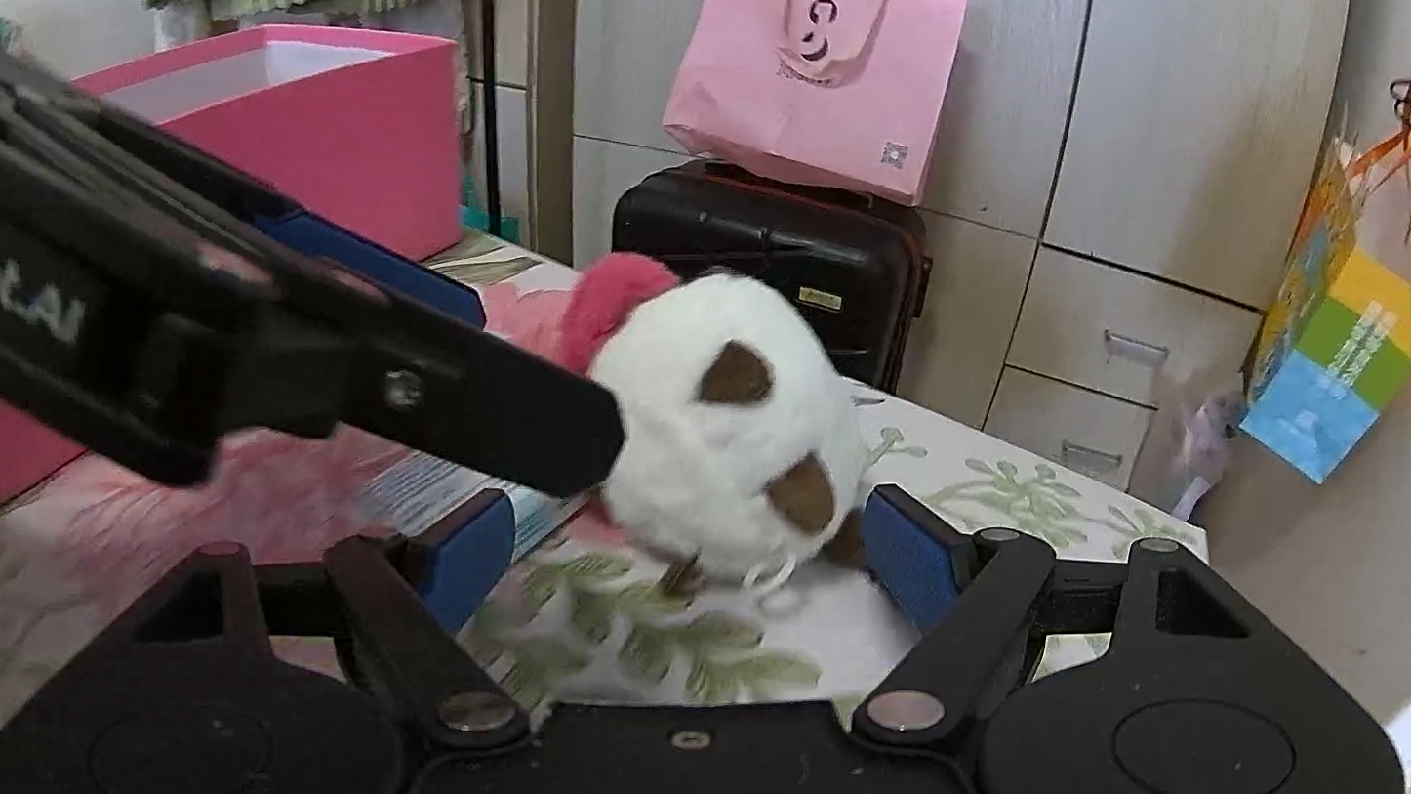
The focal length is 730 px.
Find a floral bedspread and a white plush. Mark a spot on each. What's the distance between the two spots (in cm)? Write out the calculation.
Floral bedspread: at (678, 632), depth ≈ 18.6 cm
White plush: at (727, 417), depth ≈ 17.6 cm
Gap in the image plane ≈ 6.1 cm
Depth gap = 18.6 - 17.6 = 1.0 cm
Total distance = √(gap in the image plane² + depth gap²) = √(6.1² + 1.0²) = 6.2 cm
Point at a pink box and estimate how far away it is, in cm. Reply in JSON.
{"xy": [337, 134], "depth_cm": 27.9}
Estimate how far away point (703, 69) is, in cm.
82.3
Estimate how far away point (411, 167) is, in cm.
32.7
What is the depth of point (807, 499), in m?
0.175
